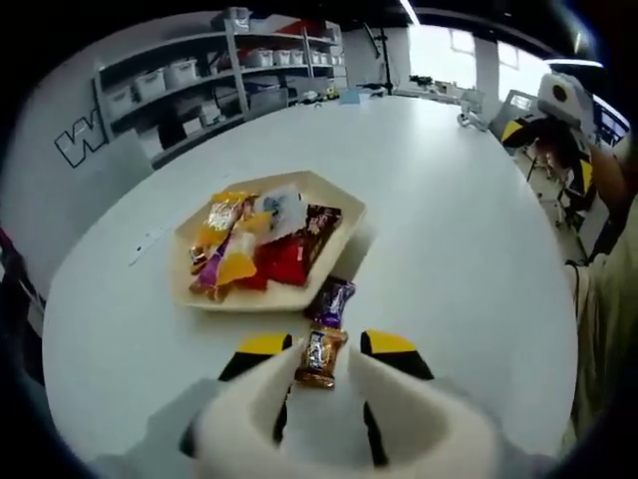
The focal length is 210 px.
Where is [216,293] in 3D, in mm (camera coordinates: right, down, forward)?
(-91, 45, 160)

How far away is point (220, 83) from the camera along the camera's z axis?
182.5 centimetres

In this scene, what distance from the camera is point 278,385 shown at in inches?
2.77

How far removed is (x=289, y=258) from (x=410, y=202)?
0.558 feet

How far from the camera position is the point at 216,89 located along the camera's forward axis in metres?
1.828

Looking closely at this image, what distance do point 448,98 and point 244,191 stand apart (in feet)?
10.756

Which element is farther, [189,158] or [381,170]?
[189,158]

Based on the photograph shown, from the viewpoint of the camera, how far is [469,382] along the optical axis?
0.308ft

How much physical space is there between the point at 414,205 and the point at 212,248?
242 mm

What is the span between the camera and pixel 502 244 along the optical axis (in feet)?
0.575

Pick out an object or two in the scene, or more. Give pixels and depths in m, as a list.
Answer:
- tray (349,215): 0.208 m
- snack bar (321,357): 0.121 m

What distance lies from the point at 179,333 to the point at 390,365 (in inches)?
7.06

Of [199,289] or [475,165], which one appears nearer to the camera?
[199,289]

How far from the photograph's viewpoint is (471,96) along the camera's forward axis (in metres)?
2.588

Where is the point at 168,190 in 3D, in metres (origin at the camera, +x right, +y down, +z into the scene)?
(-0.393, -0.128, 0.418)

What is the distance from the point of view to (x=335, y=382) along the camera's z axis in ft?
0.378

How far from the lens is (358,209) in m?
0.198
